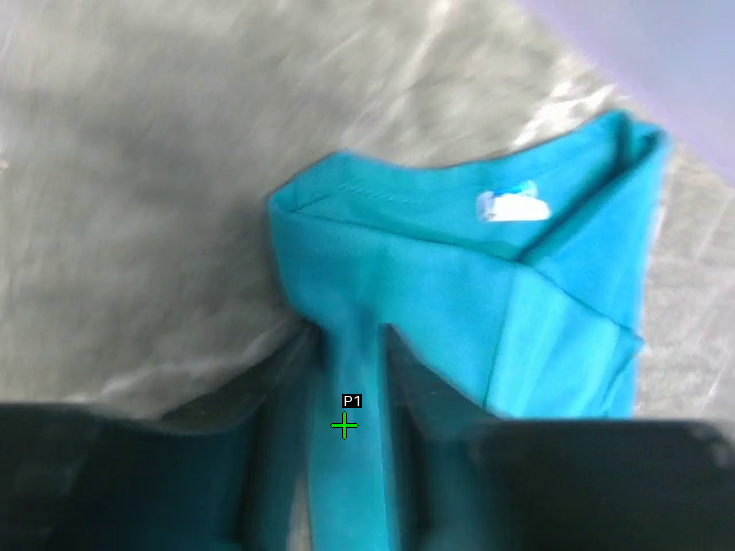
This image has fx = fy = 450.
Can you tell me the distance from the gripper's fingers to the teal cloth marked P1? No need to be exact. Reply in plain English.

Distance from the fingertips to the teal cloth marked P1: 37 millimetres.

